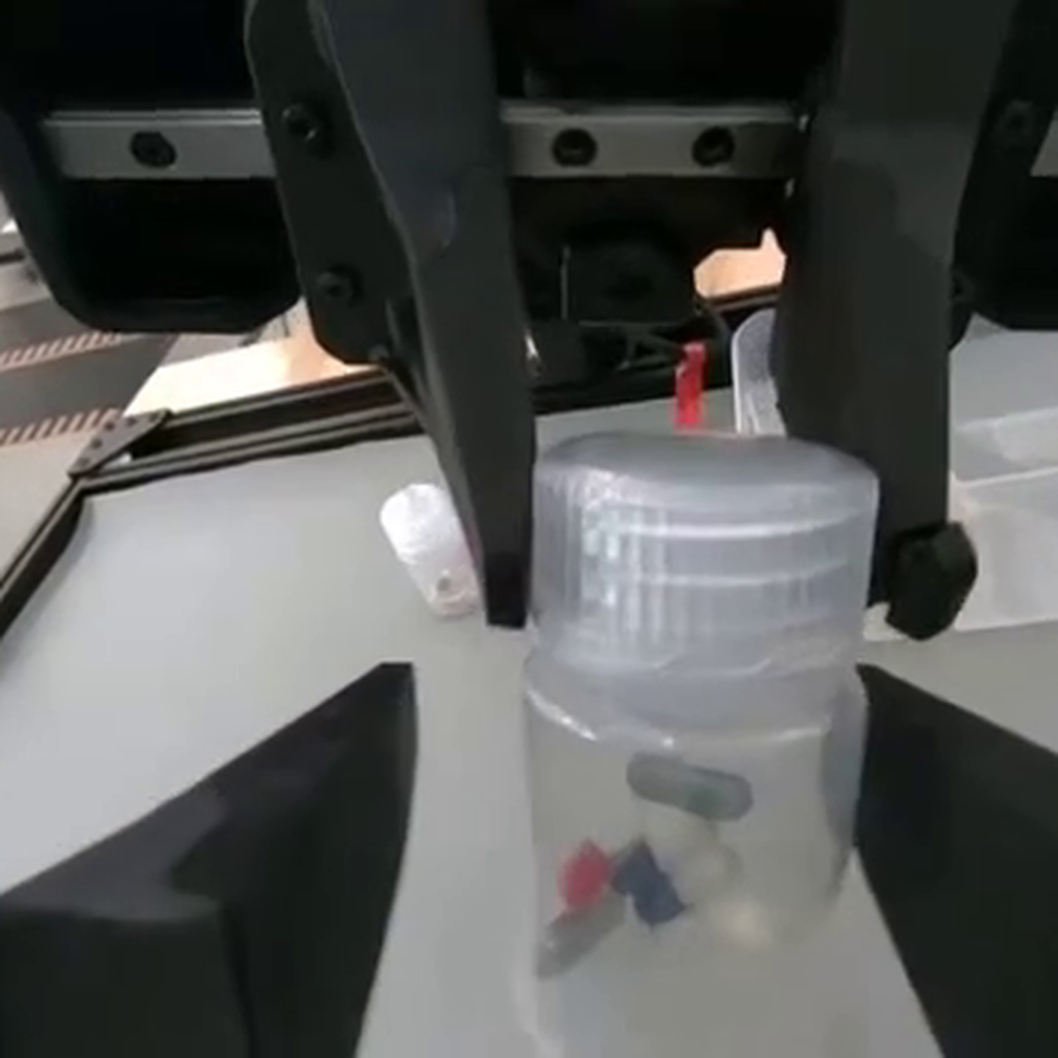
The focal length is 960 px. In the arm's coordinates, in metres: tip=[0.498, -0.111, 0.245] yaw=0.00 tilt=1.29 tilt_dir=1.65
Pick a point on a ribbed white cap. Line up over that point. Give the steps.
Ribbed white cap: at (703, 530)
Going straight down, the gripper lands at: (628, 703)
Error right in the picture: about 0.013 m
Error up in the picture: about -0.008 m (measured parallel to the ground, though from here the point appears above the landing spot)
Picture right, in the arm's axes = (cos(yaw), sin(yaw)) = (cos(0.00), sin(0.00)) = (1.000, 0.000)
Picture up, in the arm's axes = (-sin(yaw), cos(yaw)) = (0.000, 1.000)
Move = error right * picture right + error up * picture up = 0.013 * (1.000, 0.000) + (-0.008) * (0.000, 1.000) = (0.013, -0.008) m
New position = tip + move = (0.498, -0.111) + (0.013, -0.008) = (0.511, -0.119) m
Length of the move = sqrt(0.013^2 + (-0.008)^2) = 0.015 m
Lined up before moving (within 0.02 m)? 0.015 < 0.02, so yes
